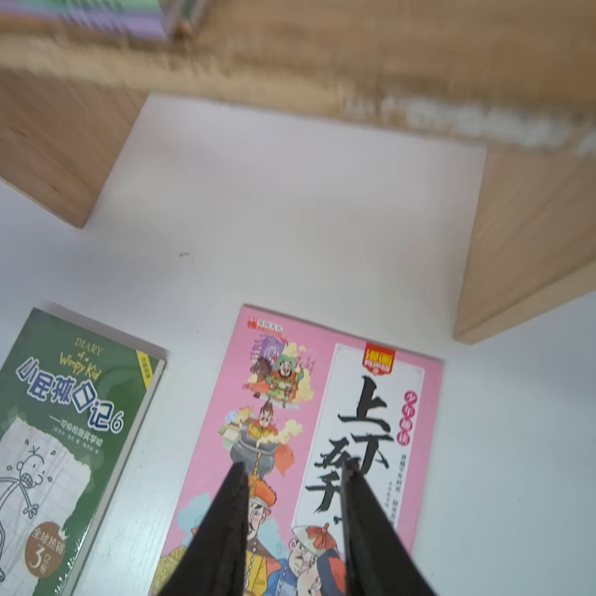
Homework: in the wrist camera image, how far above or below the gripper axis is the green book @ (6, 532)? Reply in plain English.
Answer:
Offset is 19.6 centimetres down.
Give me the fingertip distance to the pink cartoon book @ (320, 398). Reply in plain English.
Answer:
17.5 centimetres from the fingertips.
In the left-right direction, how far is the green book @ (6, 532) from the fingers? Reply in plain English.
Answer:
Looks like 23.2 centimetres to the left.
